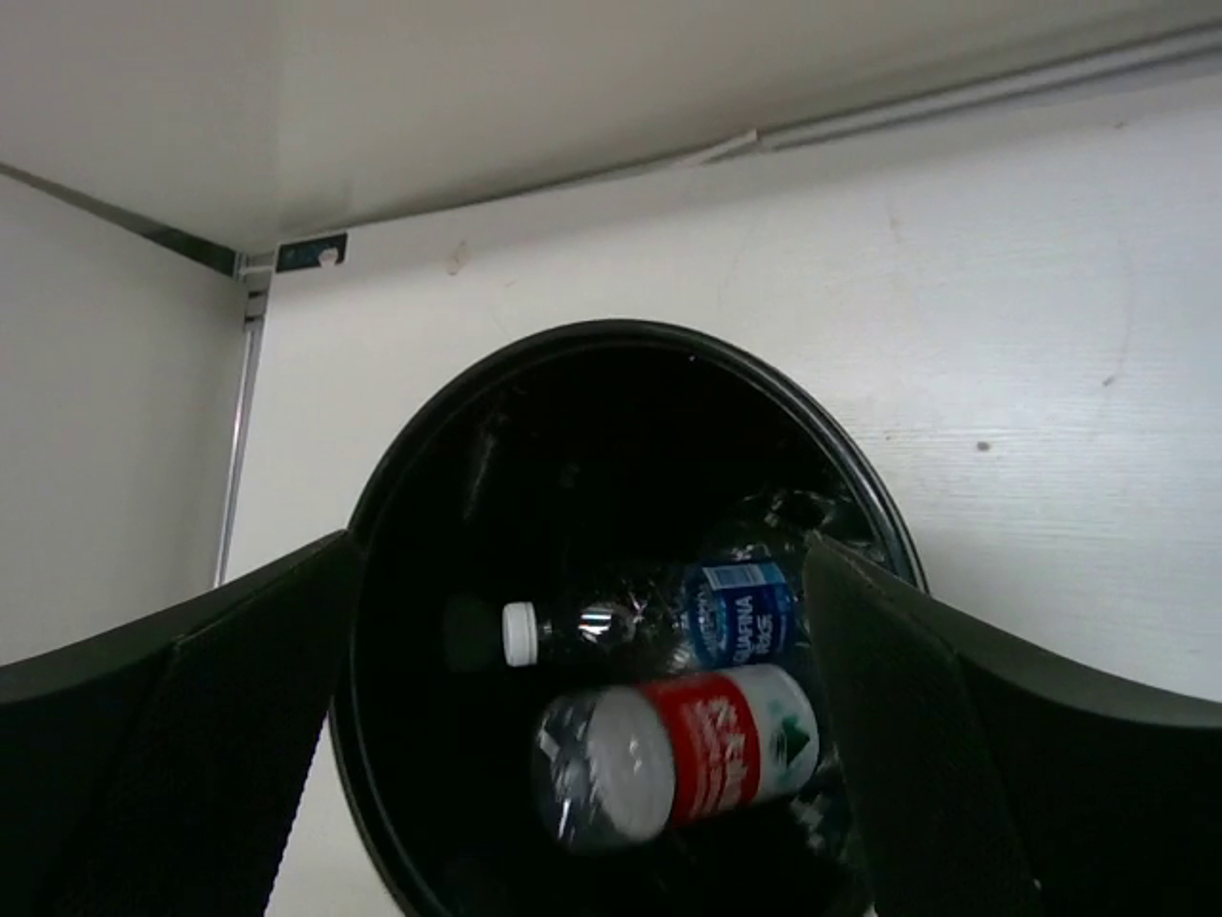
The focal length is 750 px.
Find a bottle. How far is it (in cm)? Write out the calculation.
Pixel: (634, 763)
Edges: (661, 681), (688, 822)
Apparent size = √((688 − 661)² + (822 − 681)²) = 144 px
Physical size ≈ 6.2 cm
Depth = focal length × physical size ÷ apparent size = 750 × 6.2 ÷ 144 = 32.3 cm
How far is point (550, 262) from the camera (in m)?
0.634
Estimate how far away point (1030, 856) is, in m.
0.071
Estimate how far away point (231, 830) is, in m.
0.103
